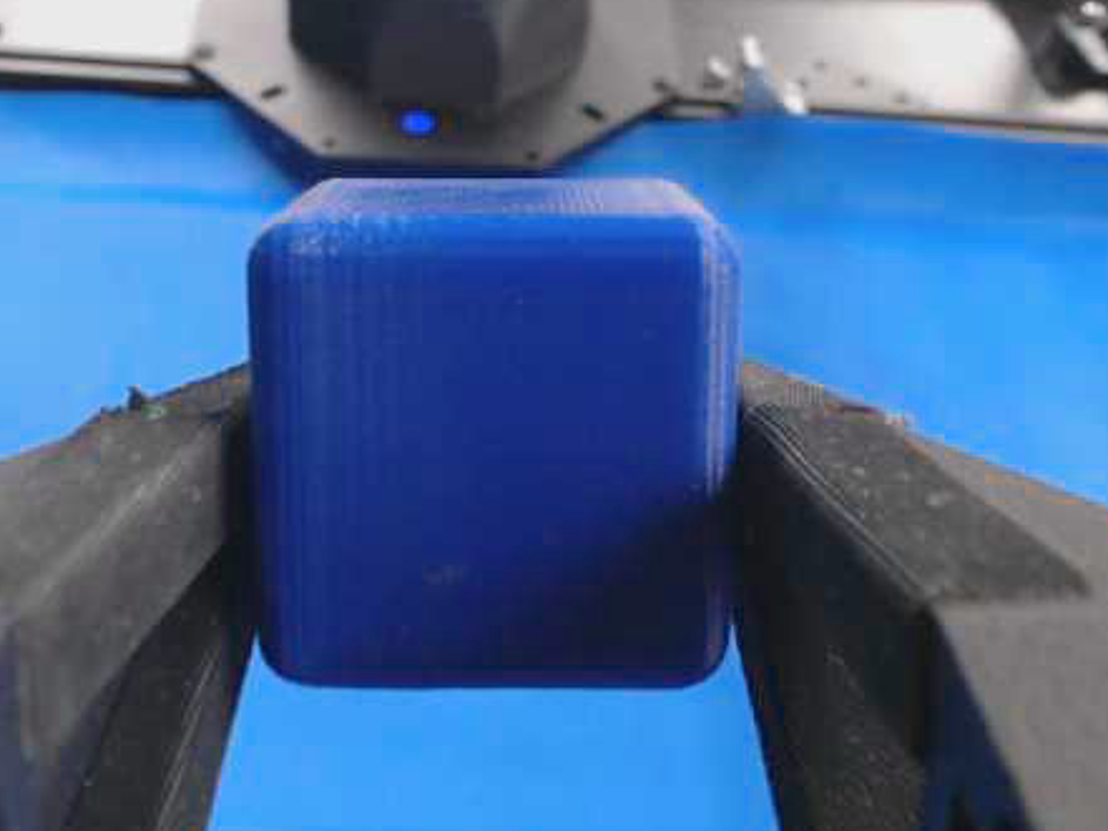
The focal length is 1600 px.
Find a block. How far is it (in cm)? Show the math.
Location: (488, 435)
Edges: (249, 433), (737, 433)
Size in the image = 737 - 249 = 488 px
True size ≈ 4.2 cm
Distance from the camera = focal length × true size / size in the image = 1600 × 4.2 / 488 = 13.8 cm
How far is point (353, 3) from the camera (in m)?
0.607
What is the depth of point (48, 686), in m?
0.099
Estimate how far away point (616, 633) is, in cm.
13.9
